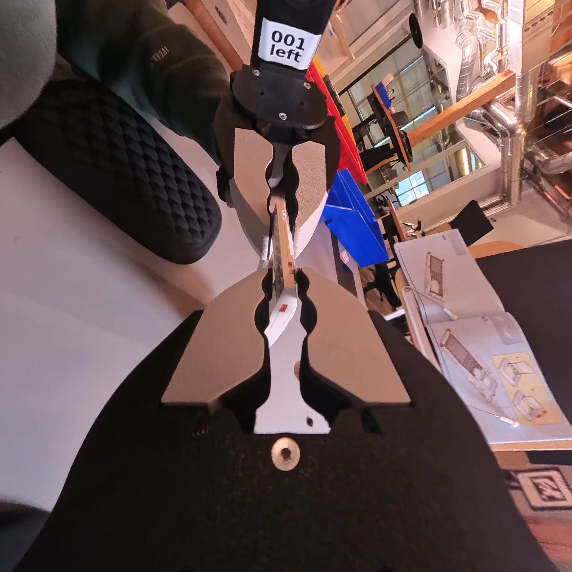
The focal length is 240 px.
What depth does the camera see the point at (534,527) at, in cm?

166.4 cm

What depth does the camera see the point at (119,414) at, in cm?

6.0 cm

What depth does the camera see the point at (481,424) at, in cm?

35.6 cm

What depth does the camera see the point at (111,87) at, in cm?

23.0 cm

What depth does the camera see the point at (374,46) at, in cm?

484.7 cm

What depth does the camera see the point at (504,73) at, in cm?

326.8 cm

